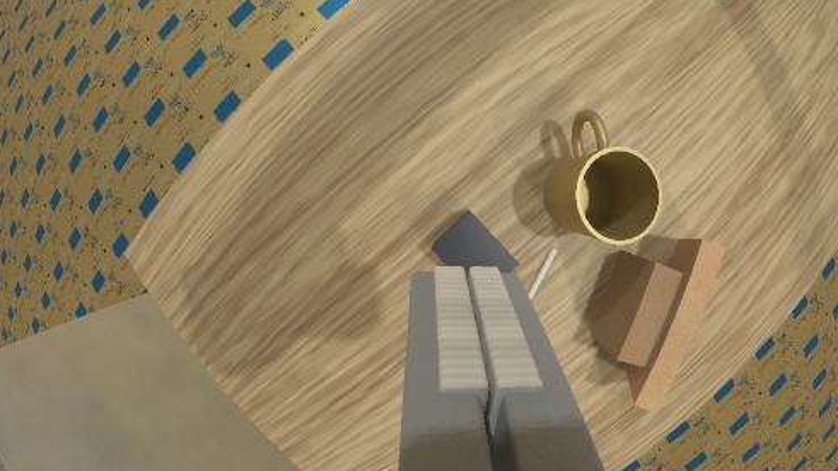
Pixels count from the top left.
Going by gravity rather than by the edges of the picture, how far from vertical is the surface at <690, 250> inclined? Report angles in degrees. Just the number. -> 19
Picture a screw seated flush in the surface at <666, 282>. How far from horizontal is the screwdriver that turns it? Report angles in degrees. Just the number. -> 90
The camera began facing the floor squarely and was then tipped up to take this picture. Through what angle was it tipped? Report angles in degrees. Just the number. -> 8
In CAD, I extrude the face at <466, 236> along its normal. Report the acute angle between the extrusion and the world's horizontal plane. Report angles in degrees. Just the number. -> 90
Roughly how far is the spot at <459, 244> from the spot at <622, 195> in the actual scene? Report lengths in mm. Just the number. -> 157
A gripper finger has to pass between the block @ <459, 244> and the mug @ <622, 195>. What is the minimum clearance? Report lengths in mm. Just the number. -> 54
